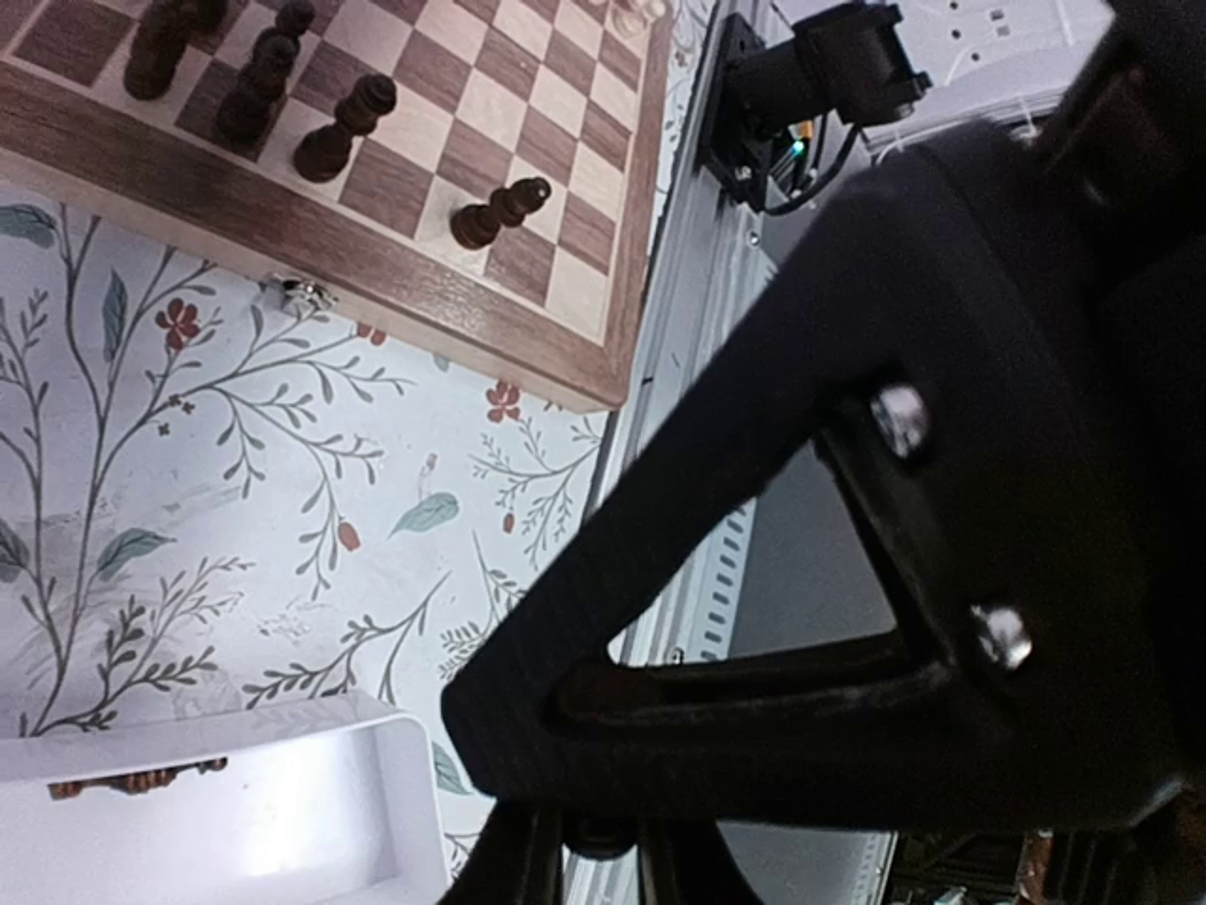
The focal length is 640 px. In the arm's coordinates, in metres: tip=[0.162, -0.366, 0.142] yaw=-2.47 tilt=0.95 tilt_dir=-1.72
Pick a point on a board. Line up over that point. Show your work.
Board: at (517, 89)
Spot straight below the gripper: (300, 643)
Offset right in the image ≈ 0.063 m
Offset up in the image ≈ 0.224 m
Image right, in the arm's axes = (cos(yaw), sin(yaw)) = (cos(-2.47), sin(-2.47)) = (-0.783, -0.622)
Image up, in the arm's axes = (-sin(yaw), cos(yaw)) = (0.622, -0.783)
Move = offset right × image right + offset up × image up = 0.063 × (-0.783, -0.622) + 0.224 × (0.622, -0.783) = (0.090, -0.215) m
New position = tip + move = (0.162, -0.366) + (0.090, -0.215) = (0.252, -0.581) m
Length of the move = √(0.090² + (-0.215)²) = 0.233 m
Lined up already (within 0.02 m)? 0.233 ≥ 0.02, so no
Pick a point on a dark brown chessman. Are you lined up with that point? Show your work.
Dark brown chessman: at (325, 151)
Spot straight below the gripper: (300, 643)
Offset right in the image ≈ -0.018 m (measured parallel to the ground, though from here the point appears right of the landing spot)
Offset up in the image ≈ 0.152 m
Image right, in the arm's axes = (cos(yaw), sin(yaw)) = (cos(-2.47), sin(-2.47)) = (-0.783, -0.622)
Image up, in the arm's axes = (-sin(yaw), cos(yaw)) = (0.622, -0.783)
Move = offset right × image right + offset up × image up = -0.018 × (-0.783, -0.622) + 0.152 × (0.622, -0.783) = (0.109, -0.108) m
New position = tip + move = (0.162, -0.366) + (0.109, -0.108) = (0.271, -0.474) m
Length of the move = √(0.109² + (-0.108)²) = 0.153 m
Lined up (within 0.02 m)? 0.153 ≥ 0.02, so no
